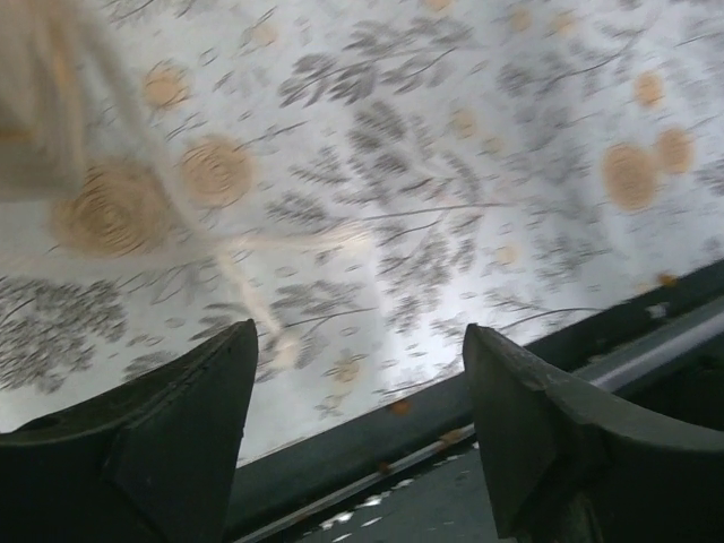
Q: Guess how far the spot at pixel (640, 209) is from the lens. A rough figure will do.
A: 27 cm
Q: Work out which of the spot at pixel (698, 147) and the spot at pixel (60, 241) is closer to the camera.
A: the spot at pixel (60, 241)
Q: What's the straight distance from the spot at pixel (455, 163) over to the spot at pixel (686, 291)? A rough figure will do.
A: 17 cm
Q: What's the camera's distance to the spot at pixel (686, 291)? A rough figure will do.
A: 29 cm
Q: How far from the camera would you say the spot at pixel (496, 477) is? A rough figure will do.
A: 11 cm
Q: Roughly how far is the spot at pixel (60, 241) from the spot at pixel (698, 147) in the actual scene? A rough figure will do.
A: 34 cm
